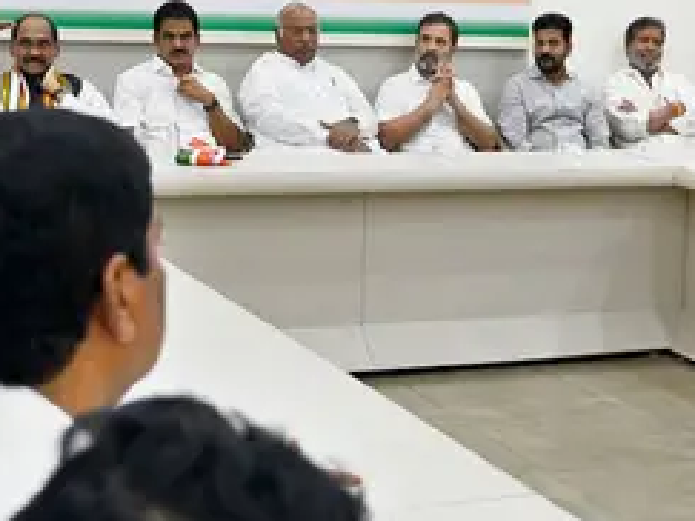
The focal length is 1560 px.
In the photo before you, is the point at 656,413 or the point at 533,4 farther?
the point at 533,4

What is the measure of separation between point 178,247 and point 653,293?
5.78 ft

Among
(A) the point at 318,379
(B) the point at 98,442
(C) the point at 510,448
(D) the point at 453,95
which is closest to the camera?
(B) the point at 98,442

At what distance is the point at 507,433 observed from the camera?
4.74 m

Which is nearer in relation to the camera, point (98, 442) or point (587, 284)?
point (98, 442)

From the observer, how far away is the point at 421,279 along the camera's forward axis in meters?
5.37

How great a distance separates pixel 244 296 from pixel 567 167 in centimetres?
120

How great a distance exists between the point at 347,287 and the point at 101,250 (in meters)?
3.98

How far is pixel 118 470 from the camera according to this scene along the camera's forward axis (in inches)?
29.4

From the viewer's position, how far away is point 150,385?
259 cm

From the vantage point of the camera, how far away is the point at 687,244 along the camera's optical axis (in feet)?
18.6

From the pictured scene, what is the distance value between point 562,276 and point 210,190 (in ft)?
4.36

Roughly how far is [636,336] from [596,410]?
737 millimetres

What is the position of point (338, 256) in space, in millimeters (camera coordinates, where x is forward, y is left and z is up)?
(5285, 27, 15)

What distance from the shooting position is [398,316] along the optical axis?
537cm

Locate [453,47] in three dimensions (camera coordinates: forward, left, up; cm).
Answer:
(721, -49, 99)

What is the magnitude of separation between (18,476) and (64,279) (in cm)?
17

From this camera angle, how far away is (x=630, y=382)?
5.33 m

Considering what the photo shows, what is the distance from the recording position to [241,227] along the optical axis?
5158 millimetres

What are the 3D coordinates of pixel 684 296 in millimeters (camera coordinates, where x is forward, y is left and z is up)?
(5678, -1240, -135)

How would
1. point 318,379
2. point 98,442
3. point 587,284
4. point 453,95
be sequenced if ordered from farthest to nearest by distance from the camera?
1. point 453,95
2. point 587,284
3. point 318,379
4. point 98,442

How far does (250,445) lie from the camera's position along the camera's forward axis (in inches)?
30.3

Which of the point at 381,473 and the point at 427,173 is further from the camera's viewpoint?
the point at 427,173
